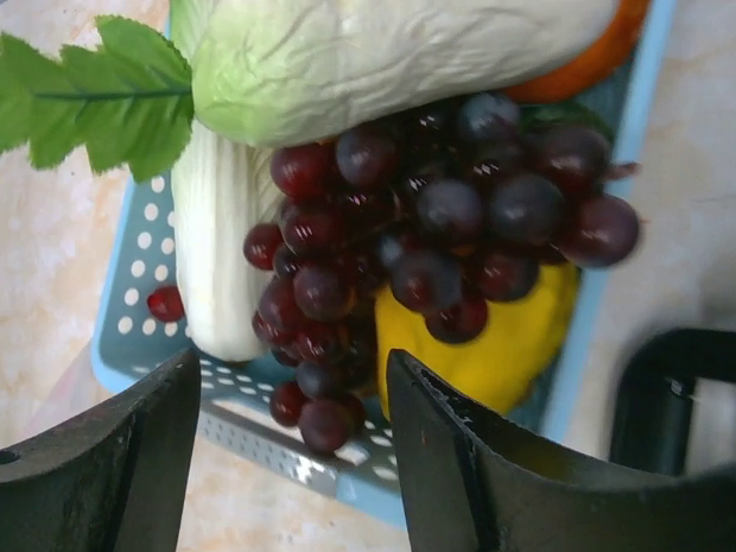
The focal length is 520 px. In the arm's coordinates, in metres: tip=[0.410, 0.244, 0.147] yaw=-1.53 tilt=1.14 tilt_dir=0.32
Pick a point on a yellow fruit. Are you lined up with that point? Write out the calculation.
Yellow fruit: at (490, 367)
Where the gripper would land if lowered straight down: (377, 367)
Offset right in the image ≈ 0.043 m
Offset up in the image ≈ -0.001 m
Image right, in the arm's axes = (cos(yaw), sin(yaw)) = (cos(-1.53), sin(-1.53)) = (0.041, -0.999)
Image up, in the arm's axes = (-sin(yaw), cos(yaw)) = (0.999, 0.041)
Move = offset right × image right + offset up × image up = 0.043 × (0.041, -0.999) + (-0.001) × (0.999, 0.041) = (0.001, -0.043) m
Goal = tip + move = (0.410, 0.244) + (0.001, -0.043) = (0.411, 0.201) m
Length of the move = √(0.001² + (-0.043)²) = 0.043 m
Lined up (within 0.02 m)? 0.043 ≥ 0.02, so no
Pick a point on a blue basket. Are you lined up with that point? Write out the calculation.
Blue basket: at (138, 341)
Where the gripper would land if lowered straight down: (377, 367)
Offset right in the image ≈ -0.132 m
Offset up in the image ≈ 0.015 m
Image right, in the arm's axes = (cos(yaw), sin(yaw)) = (cos(-1.53), sin(-1.53)) = (0.041, -0.999)
Image up, in the arm's axes = (-sin(yaw), cos(yaw)) = (0.999, 0.041)
Move = offset right × image right + offset up × image up = -0.132 × (0.041, -0.999) + 0.015 × (0.999, 0.041) = (0.010, 0.132) m
Goal = tip + move = (0.410, 0.244) + (0.010, 0.132) = (0.420, 0.376) m
Length of the move = √(0.010² + 0.132²) = 0.132 m
Lined up (within 0.02 m)? 0.132 ≥ 0.02, so no
